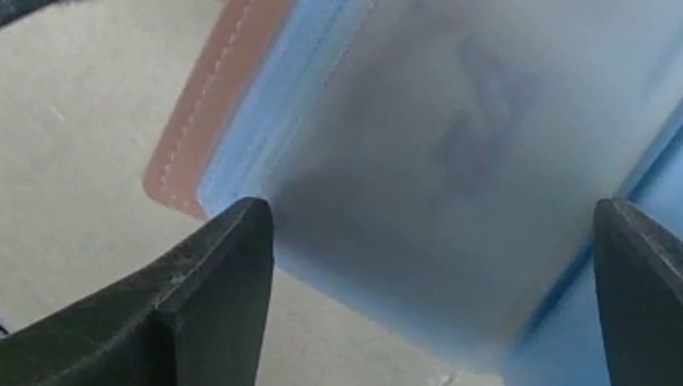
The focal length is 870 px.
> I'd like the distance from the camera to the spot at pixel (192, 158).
200 millimeters.
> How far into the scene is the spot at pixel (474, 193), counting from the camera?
159 millimeters.
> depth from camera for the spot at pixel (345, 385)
199 millimeters.
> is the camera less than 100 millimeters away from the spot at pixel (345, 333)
No.
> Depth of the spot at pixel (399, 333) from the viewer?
178 millimeters.
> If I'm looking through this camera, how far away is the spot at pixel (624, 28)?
141 millimeters.
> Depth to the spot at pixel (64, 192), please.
225 millimeters.
